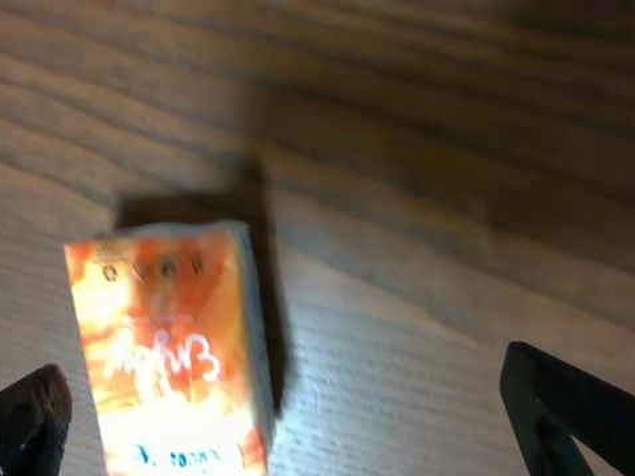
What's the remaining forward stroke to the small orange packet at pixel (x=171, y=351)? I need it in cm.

2.1 cm.

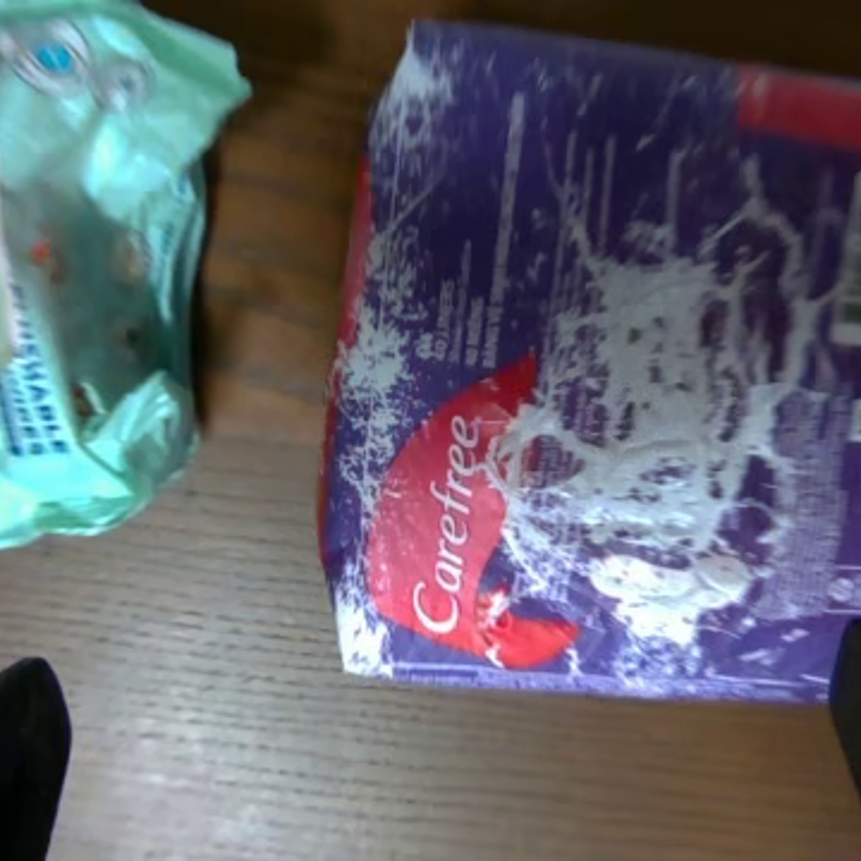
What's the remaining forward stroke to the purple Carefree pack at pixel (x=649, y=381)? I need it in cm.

5.7 cm.

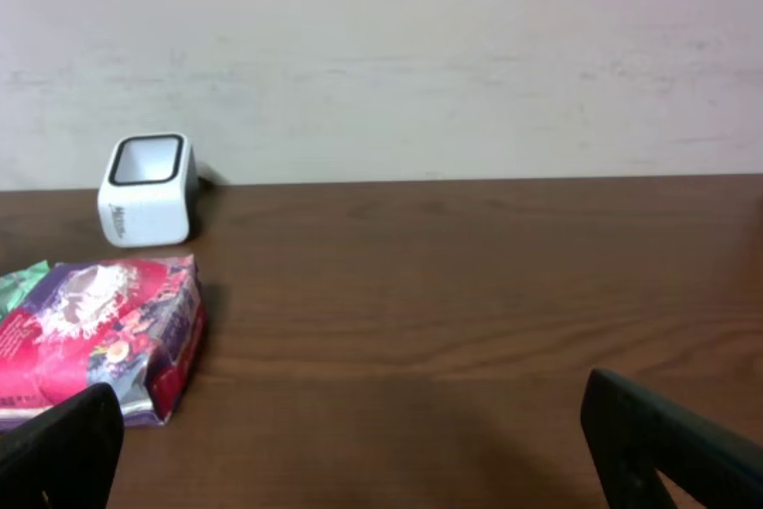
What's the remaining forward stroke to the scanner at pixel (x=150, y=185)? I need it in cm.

37.5 cm.

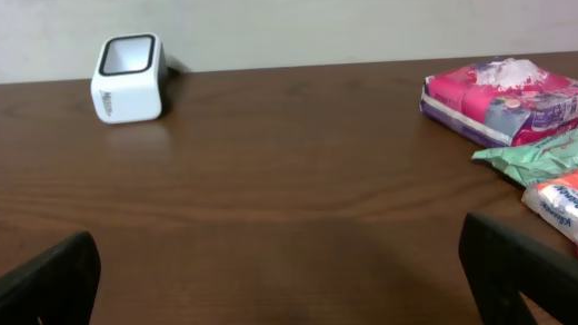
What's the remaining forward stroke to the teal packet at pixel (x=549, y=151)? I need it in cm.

21.3 cm.

